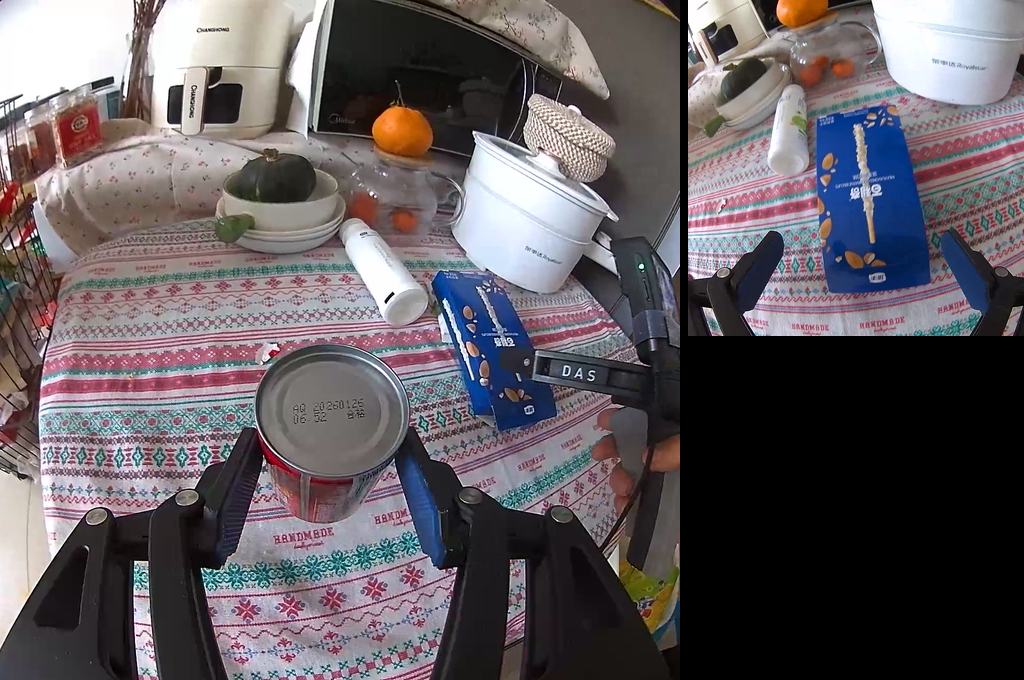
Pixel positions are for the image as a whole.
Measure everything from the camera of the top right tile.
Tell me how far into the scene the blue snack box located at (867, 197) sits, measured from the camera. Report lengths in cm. 14
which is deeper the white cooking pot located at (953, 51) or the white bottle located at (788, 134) white bottle
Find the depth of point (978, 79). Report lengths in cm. 16
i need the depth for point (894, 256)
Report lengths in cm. 12
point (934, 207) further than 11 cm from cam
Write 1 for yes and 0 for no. 1
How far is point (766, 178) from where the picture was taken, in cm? 22
